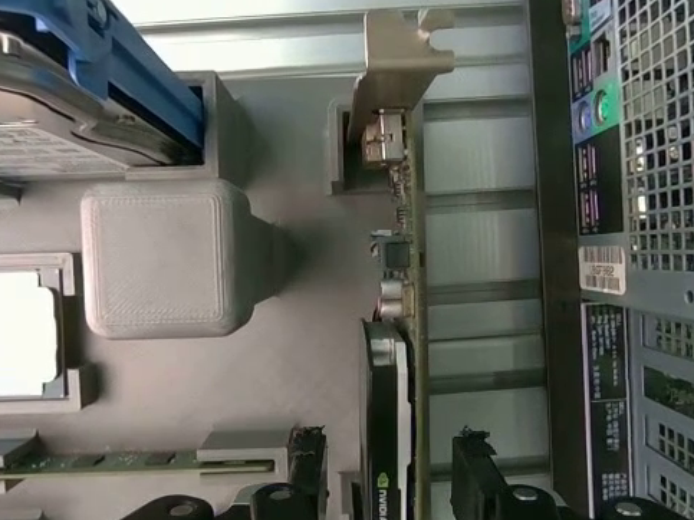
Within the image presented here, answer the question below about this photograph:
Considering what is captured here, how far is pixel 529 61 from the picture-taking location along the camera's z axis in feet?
0.758

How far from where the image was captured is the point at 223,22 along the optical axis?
0.247 meters

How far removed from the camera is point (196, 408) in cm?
24.1

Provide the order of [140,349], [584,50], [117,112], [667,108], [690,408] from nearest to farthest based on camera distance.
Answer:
1. [117,112]
2. [667,108]
3. [690,408]
4. [584,50]
5. [140,349]

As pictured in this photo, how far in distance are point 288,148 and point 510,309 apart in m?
0.119

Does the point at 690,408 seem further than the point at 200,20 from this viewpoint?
No

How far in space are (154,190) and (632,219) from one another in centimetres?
15.6

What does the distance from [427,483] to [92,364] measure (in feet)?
0.501

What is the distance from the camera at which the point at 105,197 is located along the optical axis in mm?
101

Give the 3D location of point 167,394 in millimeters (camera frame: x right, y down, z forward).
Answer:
(-77, 58, 241)

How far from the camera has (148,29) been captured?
0.812 feet

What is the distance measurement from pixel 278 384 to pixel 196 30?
0.511 ft

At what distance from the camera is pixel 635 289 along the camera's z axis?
186 mm

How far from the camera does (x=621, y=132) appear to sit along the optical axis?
0.190m

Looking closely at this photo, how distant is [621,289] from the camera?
195 millimetres

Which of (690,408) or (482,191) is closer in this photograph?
(690,408)

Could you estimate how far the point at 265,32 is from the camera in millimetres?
247

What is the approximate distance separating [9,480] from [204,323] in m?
0.176

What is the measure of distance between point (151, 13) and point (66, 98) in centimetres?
14.6

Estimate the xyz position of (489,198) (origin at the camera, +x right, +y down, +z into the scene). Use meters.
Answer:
(0.062, -0.026, 0.246)

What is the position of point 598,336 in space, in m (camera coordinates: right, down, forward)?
(0.104, 0.032, 0.229)

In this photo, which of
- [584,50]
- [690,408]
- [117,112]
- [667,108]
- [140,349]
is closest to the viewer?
[117,112]

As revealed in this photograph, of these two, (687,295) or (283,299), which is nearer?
(687,295)
